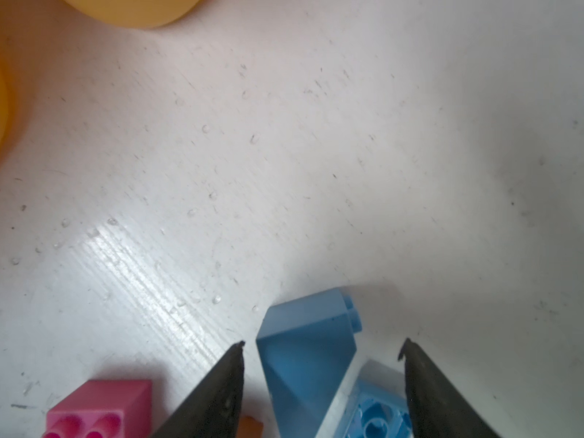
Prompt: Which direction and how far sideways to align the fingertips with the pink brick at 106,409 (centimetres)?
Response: left by 10 centimetres

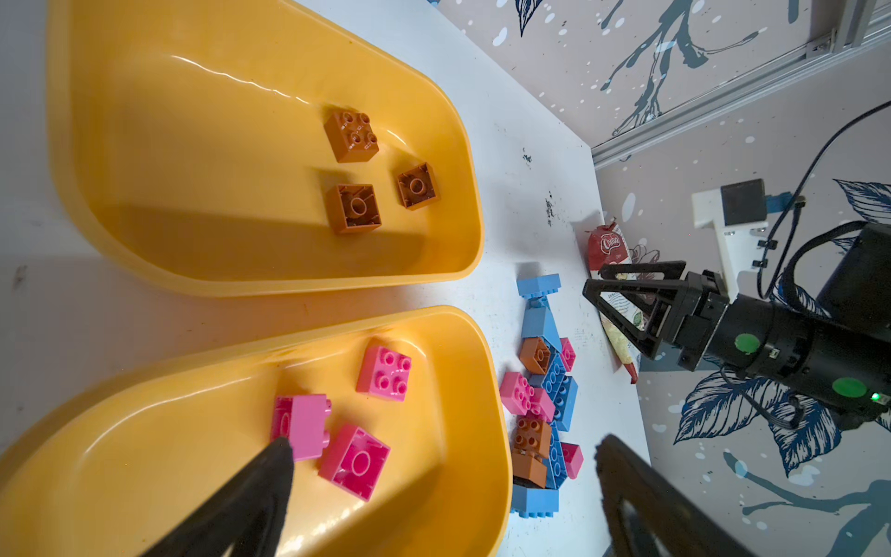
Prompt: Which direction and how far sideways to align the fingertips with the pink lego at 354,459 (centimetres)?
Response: left by 6 centimetres

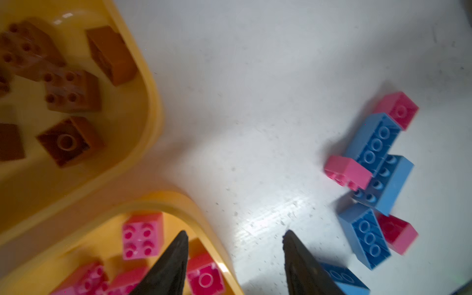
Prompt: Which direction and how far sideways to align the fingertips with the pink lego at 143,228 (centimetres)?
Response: left by 8 centimetres

